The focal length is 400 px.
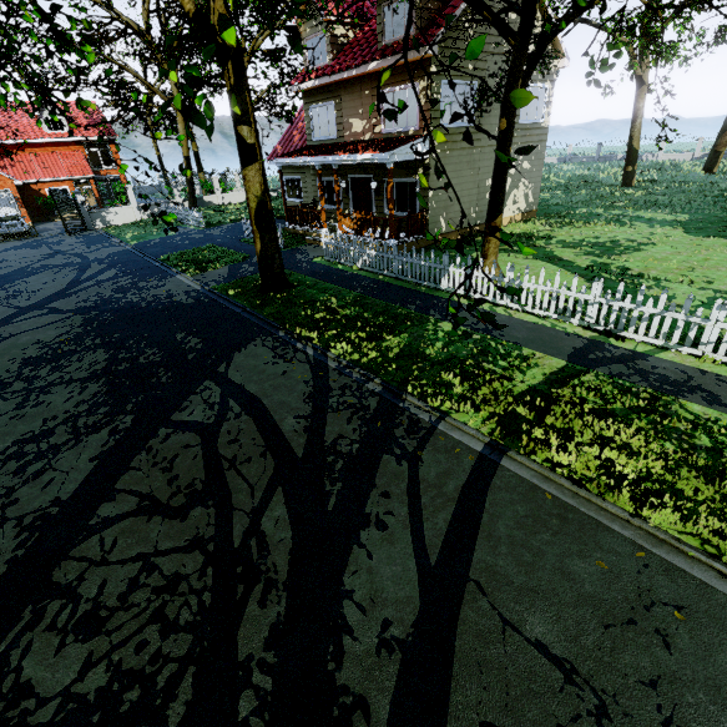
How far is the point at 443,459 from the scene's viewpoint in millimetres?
5595

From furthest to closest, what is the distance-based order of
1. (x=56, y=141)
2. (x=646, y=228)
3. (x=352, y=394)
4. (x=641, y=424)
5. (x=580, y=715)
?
(x=56, y=141)
(x=646, y=228)
(x=352, y=394)
(x=641, y=424)
(x=580, y=715)

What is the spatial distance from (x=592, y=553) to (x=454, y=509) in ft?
4.83

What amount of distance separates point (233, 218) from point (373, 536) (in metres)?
25.4

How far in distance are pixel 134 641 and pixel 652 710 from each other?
4407mm

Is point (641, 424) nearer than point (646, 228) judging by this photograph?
Yes

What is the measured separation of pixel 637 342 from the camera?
7997 millimetres

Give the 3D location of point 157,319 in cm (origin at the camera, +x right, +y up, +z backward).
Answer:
(-584, 123, -1130)

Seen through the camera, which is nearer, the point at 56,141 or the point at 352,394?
the point at 352,394

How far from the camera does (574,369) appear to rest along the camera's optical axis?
7.28m

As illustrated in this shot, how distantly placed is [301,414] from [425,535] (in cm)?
306

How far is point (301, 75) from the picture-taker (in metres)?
18.2

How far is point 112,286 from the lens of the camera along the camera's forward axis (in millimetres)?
14795

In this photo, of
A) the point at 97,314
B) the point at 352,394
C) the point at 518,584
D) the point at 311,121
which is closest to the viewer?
the point at 518,584

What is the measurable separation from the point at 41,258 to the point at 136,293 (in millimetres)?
11202

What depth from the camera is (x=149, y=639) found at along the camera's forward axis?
369 cm

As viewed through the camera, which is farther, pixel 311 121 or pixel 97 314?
pixel 311 121

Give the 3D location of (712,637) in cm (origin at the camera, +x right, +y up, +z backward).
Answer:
(302, -237, -344)

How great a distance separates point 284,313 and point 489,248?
6062mm

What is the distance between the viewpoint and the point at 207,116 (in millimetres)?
2819

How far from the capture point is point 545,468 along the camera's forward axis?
17.3ft

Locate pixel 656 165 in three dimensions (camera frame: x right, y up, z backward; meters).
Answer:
(25.07, 16.93, -34.57)

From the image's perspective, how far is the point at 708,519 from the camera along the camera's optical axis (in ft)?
14.4
